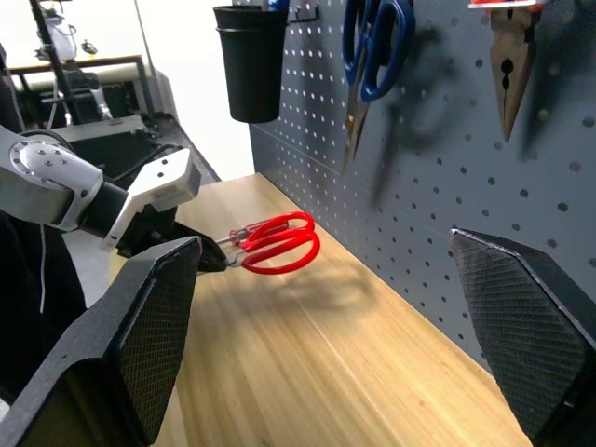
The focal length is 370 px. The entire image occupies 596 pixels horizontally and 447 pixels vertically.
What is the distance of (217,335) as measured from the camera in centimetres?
38.9

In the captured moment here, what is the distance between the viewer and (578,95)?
0.184 metres

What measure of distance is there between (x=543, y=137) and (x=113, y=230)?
1.066ft

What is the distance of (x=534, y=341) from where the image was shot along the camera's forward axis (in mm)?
70

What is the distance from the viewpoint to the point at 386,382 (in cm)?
31.2

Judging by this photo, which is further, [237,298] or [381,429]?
[237,298]

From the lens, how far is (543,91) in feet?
0.649

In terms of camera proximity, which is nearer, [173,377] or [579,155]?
[173,377]

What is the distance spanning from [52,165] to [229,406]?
0.258 meters

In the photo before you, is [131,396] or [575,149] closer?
[131,396]

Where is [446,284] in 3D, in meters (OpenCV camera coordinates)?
(0.135, 0.054, 0.322)

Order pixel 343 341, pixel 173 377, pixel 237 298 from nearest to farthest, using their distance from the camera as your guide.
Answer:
pixel 173 377
pixel 343 341
pixel 237 298

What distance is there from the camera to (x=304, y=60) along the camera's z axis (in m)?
0.441

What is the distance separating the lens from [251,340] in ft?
1.238

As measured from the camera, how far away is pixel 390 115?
0.320 meters

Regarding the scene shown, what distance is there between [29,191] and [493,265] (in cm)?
34.4

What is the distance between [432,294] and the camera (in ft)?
1.133

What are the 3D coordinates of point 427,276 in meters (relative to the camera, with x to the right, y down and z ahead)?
(0.127, 0.049, 0.344)

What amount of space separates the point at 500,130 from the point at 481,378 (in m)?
0.204

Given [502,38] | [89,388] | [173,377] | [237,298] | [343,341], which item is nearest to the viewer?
[89,388]

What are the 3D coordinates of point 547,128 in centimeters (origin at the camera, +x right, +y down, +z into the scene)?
(14.2, -5.3, 20.3)

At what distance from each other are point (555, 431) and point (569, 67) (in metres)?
0.190

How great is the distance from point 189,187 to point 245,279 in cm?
18.4
